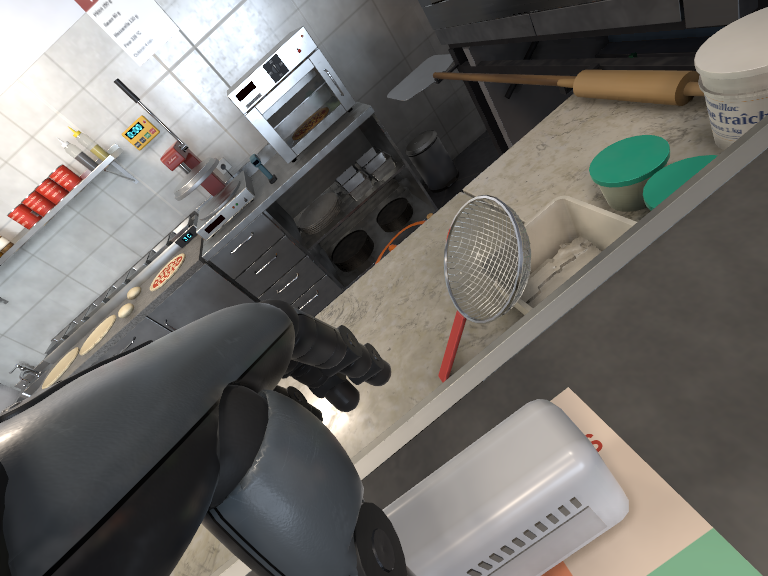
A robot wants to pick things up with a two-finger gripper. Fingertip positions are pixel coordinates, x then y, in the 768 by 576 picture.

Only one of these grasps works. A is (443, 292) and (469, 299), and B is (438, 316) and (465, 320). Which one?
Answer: A

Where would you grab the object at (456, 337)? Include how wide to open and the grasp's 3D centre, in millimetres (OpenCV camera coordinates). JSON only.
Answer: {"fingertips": [[447, 304], [474, 308]], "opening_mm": 50, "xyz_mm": [117, 28, 584]}

